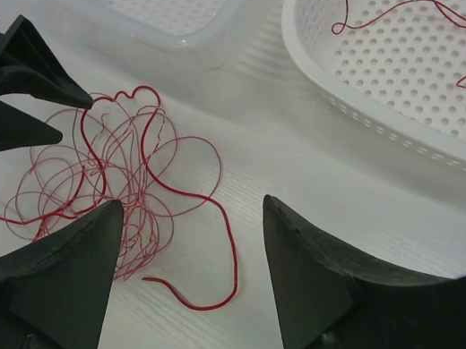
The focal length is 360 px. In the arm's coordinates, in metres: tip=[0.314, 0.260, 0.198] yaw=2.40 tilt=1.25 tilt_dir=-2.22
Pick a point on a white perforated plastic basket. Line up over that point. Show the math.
White perforated plastic basket: pixel (391, 72)
Spot straight below the gripper: (253, 252)
Gap right in the picture ≈ 0.132 m
Gap up in the picture ≈ 0.148 m
Picture right, in the arm's axes = (cos(yaw), sin(yaw)) = (cos(2.40), sin(2.40)) = (-0.737, 0.675)
Picture up, in the arm's axes = (-sin(yaw), cos(yaw)) = (-0.675, -0.737)
Move = gap right × picture right + gap up × picture up = 0.132 × (-0.737, 0.675) + 0.148 × (-0.675, -0.737) = (-0.197, -0.020) m
Target = tip + move = (0.314, 0.260) + (-0.197, -0.020) = (0.117, 0.240) m
Distance to move = √((-0.197)² + (-0.020)²) = 0.198 m
Lined up before the move (within 0.02 m)? 0.198 ≥ 0.02, so no
